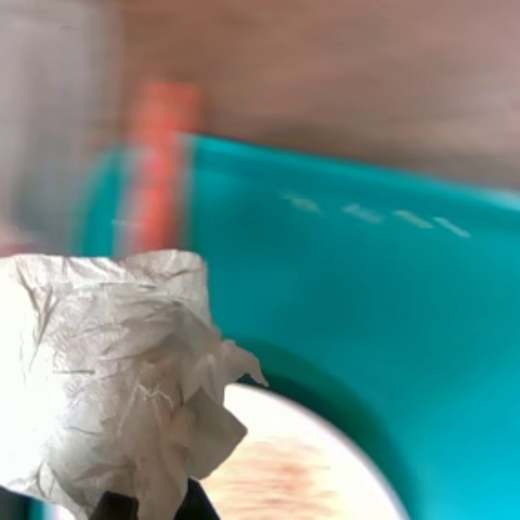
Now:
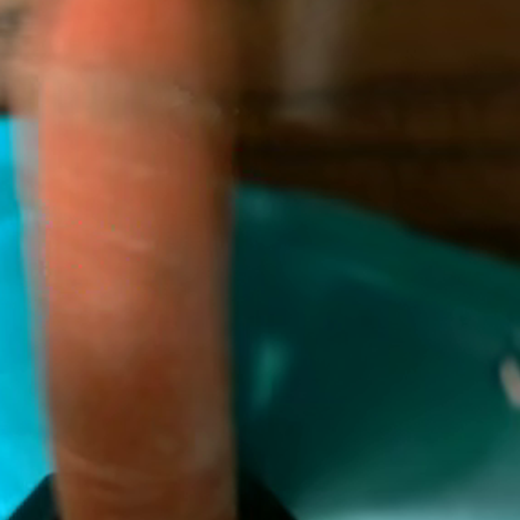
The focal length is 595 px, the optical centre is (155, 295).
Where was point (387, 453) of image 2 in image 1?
[267, 231]
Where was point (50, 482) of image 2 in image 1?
on the gripper
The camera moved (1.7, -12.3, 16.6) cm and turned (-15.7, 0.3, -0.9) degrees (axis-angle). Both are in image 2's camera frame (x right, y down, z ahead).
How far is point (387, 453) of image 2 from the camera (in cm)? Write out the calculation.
Match in image 1: (267, 231)
Lens distortion: small
With the camera's turn undone = (267, 231) rotated by (15.7, -0.3, 0.9) degrees = (274, 59)
Shift in y = 59 - 453 = -394 px
Pixels from centre = 59 - 295 = -236 px
Depth = (focal length * move down - pixels from centre * move ahead) / shift = (595 * (-12.3) - (-236) * 16.6) / (-394) = (-7318.5 - (-3917.6)) / (-394) = -3400.9 / (-394) = 8.6 cm
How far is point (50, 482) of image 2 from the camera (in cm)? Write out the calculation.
Match in image 1: it moves with the camera, so can't triangulate
Depth by eye: about 8.8 cm
